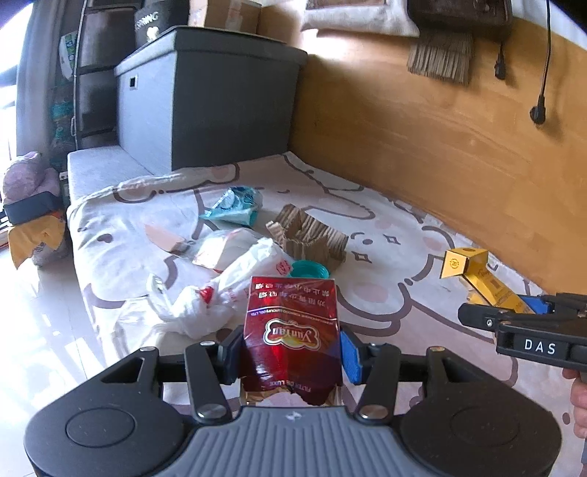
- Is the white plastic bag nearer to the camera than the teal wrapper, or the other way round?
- The white plastic bag.
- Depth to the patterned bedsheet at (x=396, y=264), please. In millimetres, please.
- ~403 millimetres.
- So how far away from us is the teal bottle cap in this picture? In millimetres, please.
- ~347 millimetres.
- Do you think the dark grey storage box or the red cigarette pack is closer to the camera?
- The red cigarette pack.
